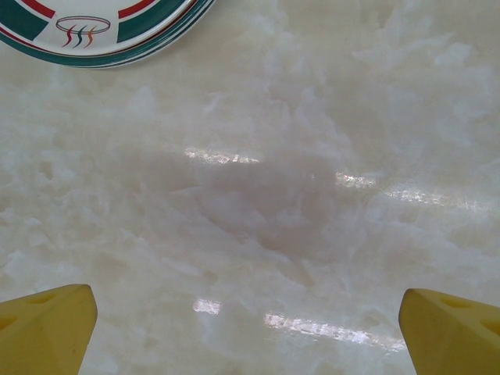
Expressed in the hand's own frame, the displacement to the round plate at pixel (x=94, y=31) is 9.6 centimetres left, 7.8 centimetres up and 14.4 centimetres forward.
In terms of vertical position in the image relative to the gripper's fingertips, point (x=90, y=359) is further down.
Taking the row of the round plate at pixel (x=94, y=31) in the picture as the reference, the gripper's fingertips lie below it.
